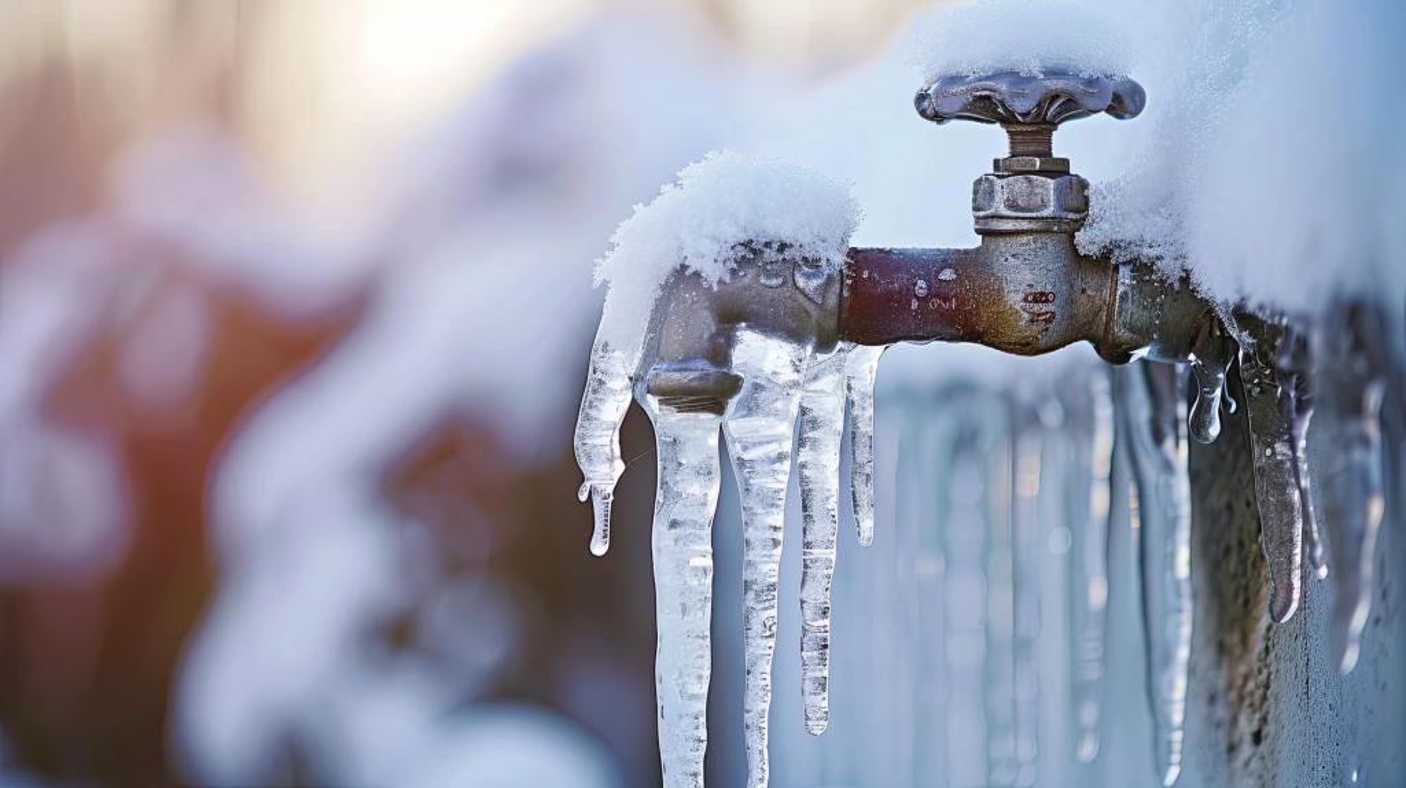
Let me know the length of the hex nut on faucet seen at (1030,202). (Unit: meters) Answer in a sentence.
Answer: Tip to tip, the hex nut on faucet seen at (1030,202) measures about 0.027 m.
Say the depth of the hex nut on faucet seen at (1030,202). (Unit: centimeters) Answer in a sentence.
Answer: Seen from the camera, the hex nut on faucet seen at (1030,202) lies at a depth of 46.9 cm.
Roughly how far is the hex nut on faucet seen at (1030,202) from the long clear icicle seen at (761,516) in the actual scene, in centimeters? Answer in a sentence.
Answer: Measured in 3D, the distance from the hex nut on faucet seen at (1030,202) to the long clear icicle seen at (761,516) is 9.8 cm.
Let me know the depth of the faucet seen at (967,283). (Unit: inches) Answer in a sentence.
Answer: The z-distance from the camera to the faucet seen at (967,283) is 18.8 in.
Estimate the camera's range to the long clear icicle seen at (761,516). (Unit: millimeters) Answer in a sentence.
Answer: The z-distance from the camera to the long clear icicle seen at (761,516) is 465 mm.
